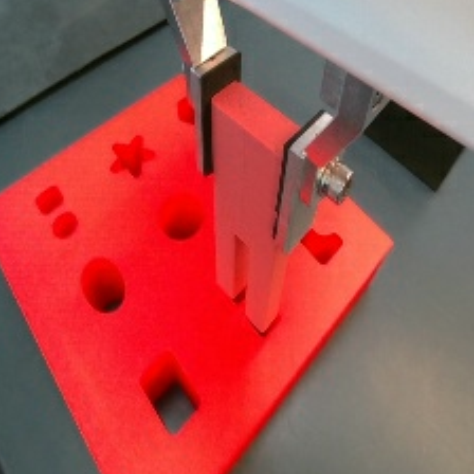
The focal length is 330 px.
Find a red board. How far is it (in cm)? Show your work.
Position in the image: (111, 265)
Edge pixels: (10, 191), (283, 394)
Span in the image = sqrt((283 - 10)^2 + (394 - 191)^2) = 340 px
Real span ≈ 23.5 cm
Depth = focal length * real span / span in the image = 330 * 23.5 / 340 = 22.8 cm
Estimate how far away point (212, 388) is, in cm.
20.1
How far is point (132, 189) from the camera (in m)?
0.26
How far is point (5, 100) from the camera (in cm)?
35.6
